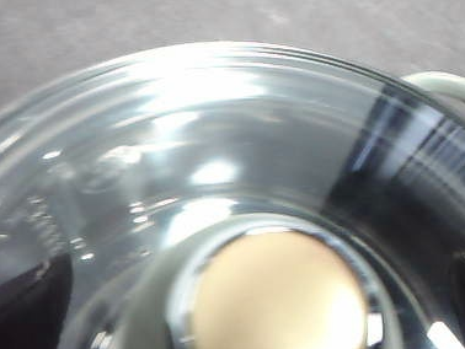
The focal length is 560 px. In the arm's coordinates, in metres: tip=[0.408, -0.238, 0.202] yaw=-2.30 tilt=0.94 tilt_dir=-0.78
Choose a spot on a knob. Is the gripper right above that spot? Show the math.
Knob: at (278, 322)
Where the gripper would land: (262, 269)
Error right in the image ≈ 0.003 m
Error up in the image ≈ -0.014 m
Image right, in the arm's axes = (cos(yaw), sin(yaw)) = (cos(-2.30), sin(-2.30)) = (-0.666, -0.746)
Image up, in the arm's axes = (-sin(yaw), cos(yaw)) = (0.746, -0.666)
Move = error right × image right + error up × image up = 0.003 × (-0.666, -0.746) + (-0.014) × (0.746, -0.666) = (-0.012, 0.007) m
Goal = tip + move = (0.408, -0.238) + (-0.012, 0.007) = (0.396, -0.231) m
Length of the move = √((-0.012)² + 0.007²) = 0.014 m
Lined up (within 0.02 m)? 0.014 < 0.02, so yes
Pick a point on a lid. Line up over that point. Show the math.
Lid: at (169, 133)
Where the gripper would land: (262, 269)
Error right in the image ≈ -0.033 m
Error up in the image ≈ 0.080 m
Image right, in the arm's axes = (cos(yaw), sin(yaw)) = (cos(-2.30), sin(-2.30)) = (-0.666, -0.746)
Image up, in the arm's axes = (-sin(yaw), cos(yaw)) = (0.746, -0.666)
Move = error right × image right + error up × image up = -0.033 × (-0.666, -0.746) + 0.080 × (0.746, -0.666) = (0.082, -0.029) m
Goal = tip + move = (0.408, -0.238) + (0.082, -0.029) = (0.490, -0.267) m
Length of the move = √(0.082² + (-0.029)²) = 0.087 m
Lined up already (within 0.02 m)? 0.087 ≥ 0.02, so no
